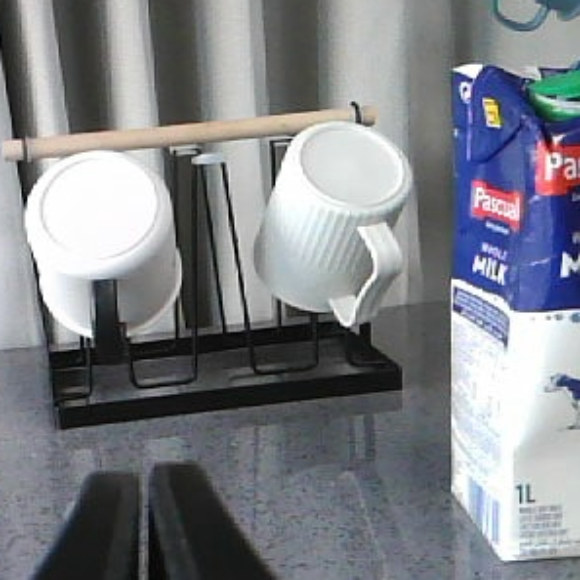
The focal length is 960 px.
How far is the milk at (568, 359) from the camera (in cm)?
39.3
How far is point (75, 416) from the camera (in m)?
0.59
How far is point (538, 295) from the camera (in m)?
0.37
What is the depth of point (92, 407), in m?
0.59
